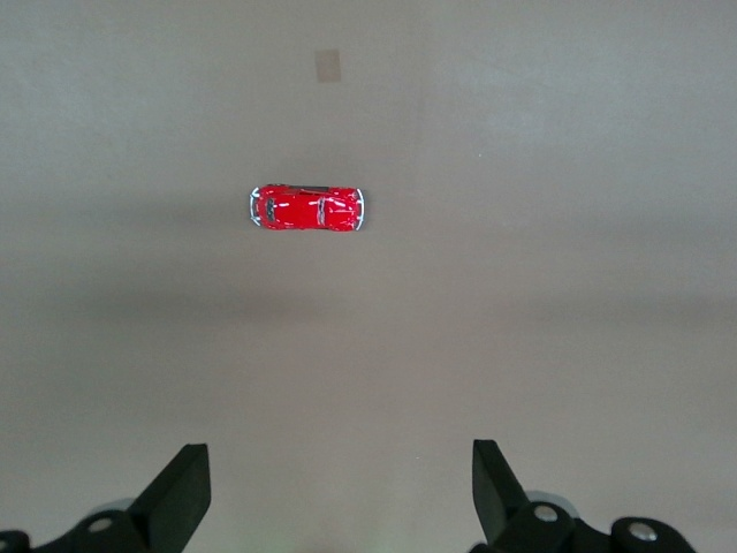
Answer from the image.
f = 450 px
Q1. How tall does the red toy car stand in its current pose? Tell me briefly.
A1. Its top is 0.033 meters up.

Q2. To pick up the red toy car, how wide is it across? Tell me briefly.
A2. Just about 0.042 meters.

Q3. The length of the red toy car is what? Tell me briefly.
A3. That's around 0.118 meters.

